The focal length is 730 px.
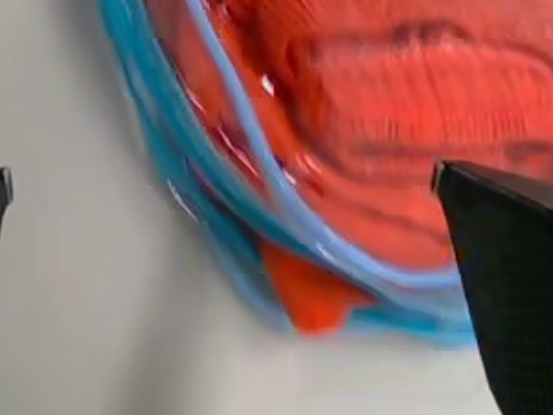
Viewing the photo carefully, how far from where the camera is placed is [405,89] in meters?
0.20

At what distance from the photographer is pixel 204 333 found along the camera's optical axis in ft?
0.62

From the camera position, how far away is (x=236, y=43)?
0.19 metres

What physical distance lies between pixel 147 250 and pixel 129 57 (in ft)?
0.18

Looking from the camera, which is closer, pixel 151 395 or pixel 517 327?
pixel 517 327

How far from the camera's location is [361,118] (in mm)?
188

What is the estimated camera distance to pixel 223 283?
0.642 feet

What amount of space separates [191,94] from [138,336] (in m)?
0.06

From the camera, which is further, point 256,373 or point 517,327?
point 256,373

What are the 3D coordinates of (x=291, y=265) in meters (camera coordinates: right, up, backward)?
(0.003, -0.014, -0.185)

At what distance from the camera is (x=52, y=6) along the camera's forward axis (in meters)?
0.21

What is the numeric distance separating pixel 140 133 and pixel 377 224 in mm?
70

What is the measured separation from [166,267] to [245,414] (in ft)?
0.14

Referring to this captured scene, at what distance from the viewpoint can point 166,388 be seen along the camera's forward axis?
18.2 centimetres

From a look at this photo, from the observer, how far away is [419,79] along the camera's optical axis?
0.653 ft

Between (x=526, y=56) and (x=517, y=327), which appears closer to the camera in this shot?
(x=517, y=327)

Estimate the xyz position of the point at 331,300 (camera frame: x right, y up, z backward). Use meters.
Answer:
(0.013, -0.022, -0.184)

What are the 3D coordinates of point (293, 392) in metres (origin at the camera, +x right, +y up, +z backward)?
(0.004, -0.046, -0.191)

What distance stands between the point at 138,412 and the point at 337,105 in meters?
0.09

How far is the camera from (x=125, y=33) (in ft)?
0.64
